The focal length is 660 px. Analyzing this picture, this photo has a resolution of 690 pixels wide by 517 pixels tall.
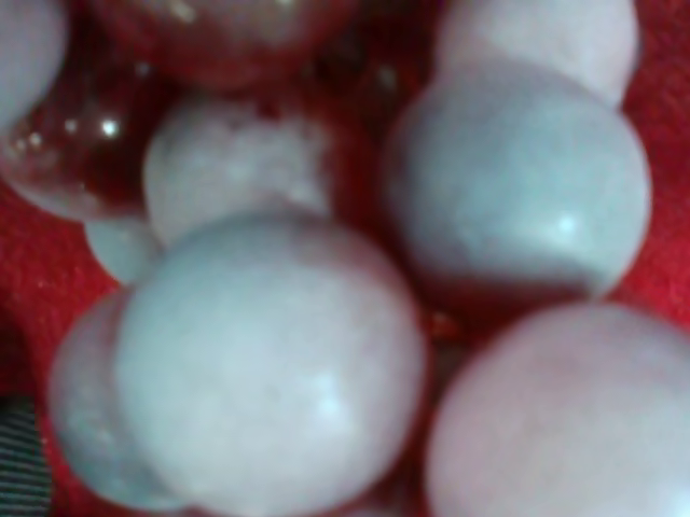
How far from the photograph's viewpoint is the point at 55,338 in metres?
0.120

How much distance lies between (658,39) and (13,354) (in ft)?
0.392

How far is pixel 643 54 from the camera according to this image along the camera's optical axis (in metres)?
0.101

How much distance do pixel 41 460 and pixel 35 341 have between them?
0.028m

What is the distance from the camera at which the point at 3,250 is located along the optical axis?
11.0cm

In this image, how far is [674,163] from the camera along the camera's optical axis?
11.0 cm

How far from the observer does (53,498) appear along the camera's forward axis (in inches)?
5.51

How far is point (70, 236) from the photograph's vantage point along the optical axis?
0.110 m

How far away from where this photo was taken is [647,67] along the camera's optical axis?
0.102 m

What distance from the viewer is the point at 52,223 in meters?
0.108

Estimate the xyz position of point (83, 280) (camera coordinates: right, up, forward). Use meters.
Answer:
(-0.046, -0.001, 0.114)

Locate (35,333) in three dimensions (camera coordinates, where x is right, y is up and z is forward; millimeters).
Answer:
(-56, -11, 119)

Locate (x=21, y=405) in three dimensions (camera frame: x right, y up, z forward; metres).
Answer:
(-0.062, -0.025, 0.126)

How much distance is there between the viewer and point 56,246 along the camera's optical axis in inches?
4.35
